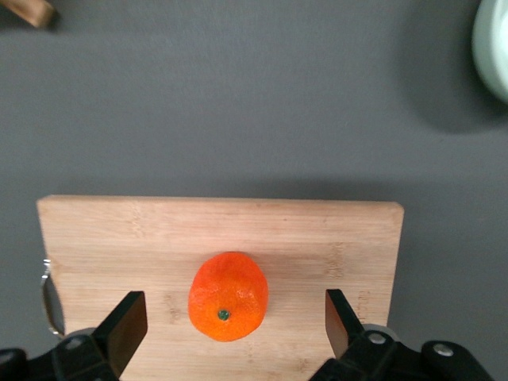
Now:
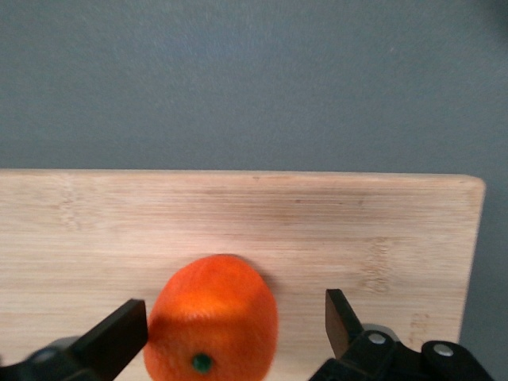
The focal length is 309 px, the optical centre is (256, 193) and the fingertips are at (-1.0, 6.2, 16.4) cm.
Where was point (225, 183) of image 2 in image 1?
[238, 208]
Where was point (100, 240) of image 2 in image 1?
[157, 243]
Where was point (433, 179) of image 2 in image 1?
[371, 206]
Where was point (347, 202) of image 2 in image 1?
[316, 220]
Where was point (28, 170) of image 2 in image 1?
[111, 197]
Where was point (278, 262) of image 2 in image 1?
[272, 257]
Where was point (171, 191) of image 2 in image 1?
[204, 213]
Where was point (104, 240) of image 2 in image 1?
[159, 243]
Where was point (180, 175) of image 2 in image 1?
[210, 202]
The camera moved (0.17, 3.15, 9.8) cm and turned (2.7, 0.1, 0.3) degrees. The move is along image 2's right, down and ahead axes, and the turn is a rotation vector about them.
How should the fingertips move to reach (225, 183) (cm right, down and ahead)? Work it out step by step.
In image 1: (238, 208)
Lens distortion: small
With the camera's turn undone = (238, 208) rotated by (-2.7, -0.1, -0.3) degrees = (238, 223)
Disparity in y = 223 - 183 = 40 px
Pixels from centre = 223 - 193 = 30 px
Depth = (focal length * move down - pixels from centre * move ahead) / disparity = (309 * 3.15 - 30 * 9.8) / 40 = (973.35 - 294) / 40 = 679.35 / 40 = 17.0 cm
Right of the camera = (x - centre x) * depth / focal length = (225 - 256) * 17.0 / 309 = -1.7 cm
Down from the camera = (y - centre y) * depth / focal length = (183 - 193) * 17.0 / 309 = -0.6 cm
From the fingertips = (right, down, depth) - fingertips = (-1.7, -0.6, 17.0) - (-1.0, 6.2, 16.4) = (-0.7, -6.8, 0.6) cm
Between the fingers? no
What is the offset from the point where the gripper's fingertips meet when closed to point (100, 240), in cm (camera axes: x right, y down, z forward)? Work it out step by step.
In image 1: (157, 243)
Lens distortion: small
With the camera's turn undone = (157, 243) rotated by (-2.7, -0.1, -0.3) degrees = (156, 259)
Disparity in x = 156 - 100 = 56 px
Pixels from centre = 156 - 256 = -100 px
Depth = (focal length * move right - pixels from centre * move ahead) / disparity = (309 * 0.17 - (-100) * 9.8) / 56 = (52.53 - (-980)) / 56 = 1032.53 / 56 = 18.4 cm
Right of the camera = (x - centre x) * depth / focal length = (100 - 256) * 18.4 / 309 = -9.3 cm
Down from the camera = (y - centre y) * depth / focal length = (240 - 193) * 18.4 / 309 = 2.8 cm
From the fingertips = (right, down, depth) - fingertips = (-9.3, 2.8, 18.4) - (-1.0, 6.2, 16.4) = (-8.3, -3.4, 2.0) cm
Between the fingers? no
